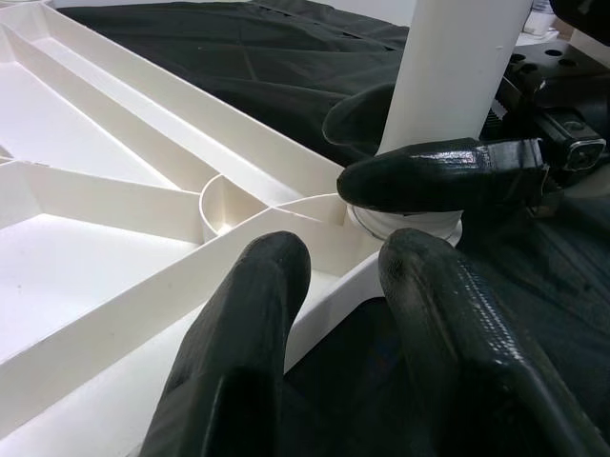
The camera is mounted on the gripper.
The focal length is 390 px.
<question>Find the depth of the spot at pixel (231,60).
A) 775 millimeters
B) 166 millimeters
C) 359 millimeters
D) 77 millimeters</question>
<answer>C</answer>
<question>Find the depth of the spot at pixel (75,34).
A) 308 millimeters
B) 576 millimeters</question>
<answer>A</answer>
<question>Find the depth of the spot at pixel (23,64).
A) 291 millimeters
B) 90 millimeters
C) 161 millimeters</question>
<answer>A</answer>
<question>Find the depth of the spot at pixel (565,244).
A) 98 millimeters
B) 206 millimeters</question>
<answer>B</answer>
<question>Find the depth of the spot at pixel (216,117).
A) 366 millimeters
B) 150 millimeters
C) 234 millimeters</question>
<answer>C</answer>
